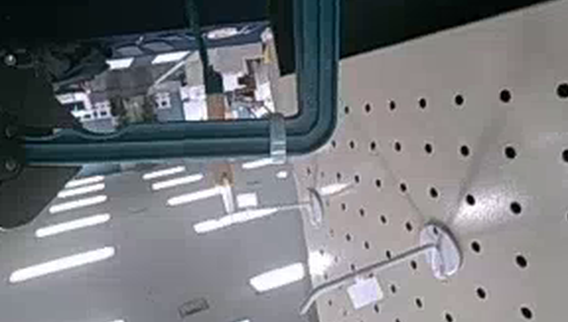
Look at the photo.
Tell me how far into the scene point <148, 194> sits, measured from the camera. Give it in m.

4.62 meters

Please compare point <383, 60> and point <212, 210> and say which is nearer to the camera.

Point <383, 60>

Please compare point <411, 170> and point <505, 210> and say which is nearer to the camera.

Point <505, 210>

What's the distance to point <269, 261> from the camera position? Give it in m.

3.83 meters

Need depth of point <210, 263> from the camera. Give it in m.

3.79 meters

